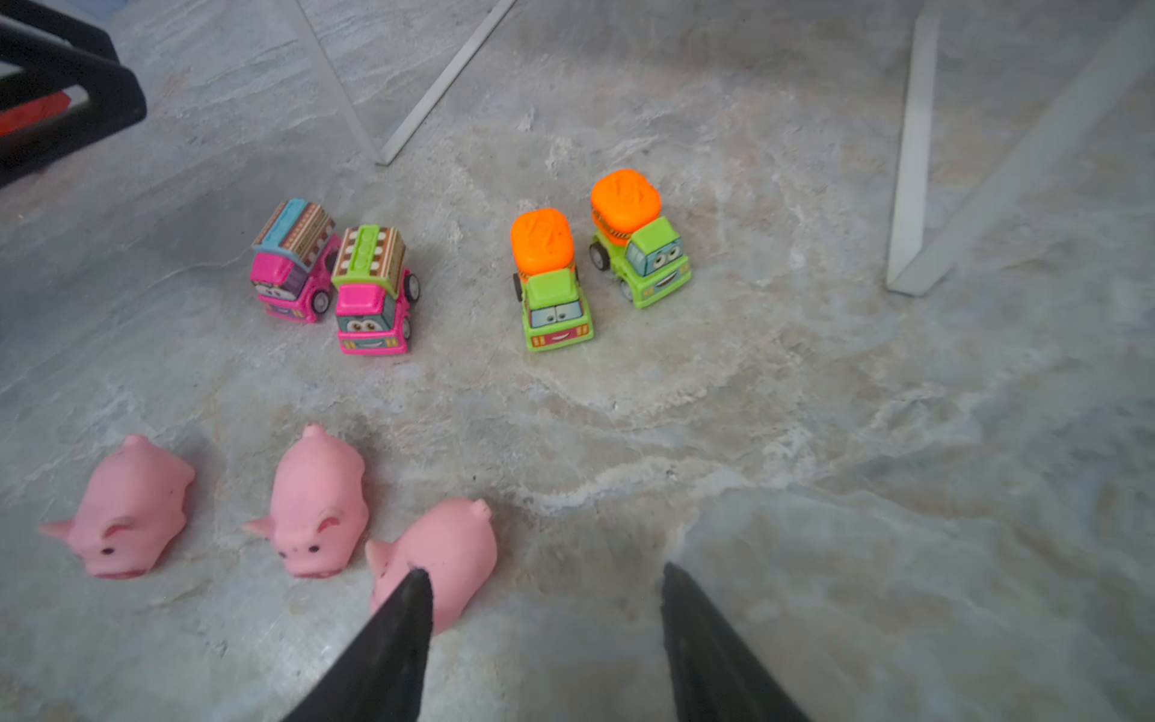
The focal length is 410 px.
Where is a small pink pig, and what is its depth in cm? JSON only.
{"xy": [130, 517], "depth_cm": 15.1}
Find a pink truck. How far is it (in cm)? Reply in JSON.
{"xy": [294, 246], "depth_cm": 19.0}
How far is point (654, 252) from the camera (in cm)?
16.6
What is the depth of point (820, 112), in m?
0.23
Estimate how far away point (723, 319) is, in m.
0.18
